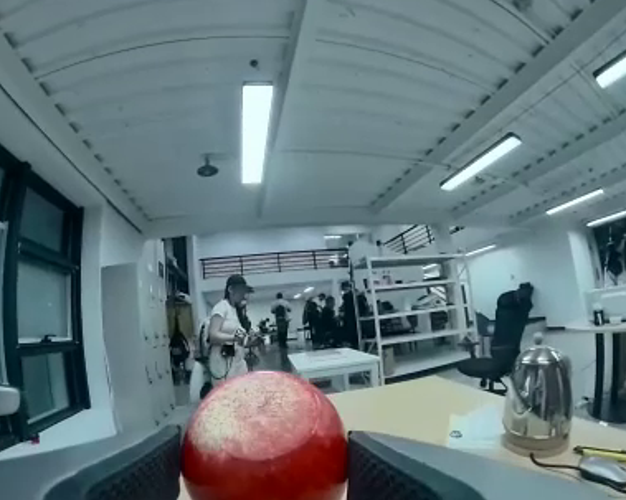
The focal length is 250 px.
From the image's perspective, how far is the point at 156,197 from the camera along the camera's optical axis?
9.374 feet

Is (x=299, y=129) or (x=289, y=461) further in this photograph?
(x=299, y=129)

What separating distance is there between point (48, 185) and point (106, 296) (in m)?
1.238

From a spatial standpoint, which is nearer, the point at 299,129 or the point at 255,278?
the point at 299,129

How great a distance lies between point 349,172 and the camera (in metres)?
3.293

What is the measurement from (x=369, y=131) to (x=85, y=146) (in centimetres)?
273.2

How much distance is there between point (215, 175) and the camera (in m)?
2.805

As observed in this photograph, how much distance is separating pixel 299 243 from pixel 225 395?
201.96 inches

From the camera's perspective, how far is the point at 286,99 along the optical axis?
179.1cm

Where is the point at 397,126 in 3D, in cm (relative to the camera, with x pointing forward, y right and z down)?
(254.0, 87.4, -127.8)

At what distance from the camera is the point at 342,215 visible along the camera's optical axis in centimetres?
417.2

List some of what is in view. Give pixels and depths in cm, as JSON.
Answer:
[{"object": "apple", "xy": [265, 454], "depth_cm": 5.8}]

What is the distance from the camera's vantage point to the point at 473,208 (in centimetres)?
435.9

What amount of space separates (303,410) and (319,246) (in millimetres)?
5242

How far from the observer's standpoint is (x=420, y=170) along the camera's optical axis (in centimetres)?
321.5

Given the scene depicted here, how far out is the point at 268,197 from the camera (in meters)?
3.207

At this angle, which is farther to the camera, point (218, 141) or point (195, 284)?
point (195, 284)

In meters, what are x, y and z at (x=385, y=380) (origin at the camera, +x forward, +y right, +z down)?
(3.180, 1.085, 1.775)
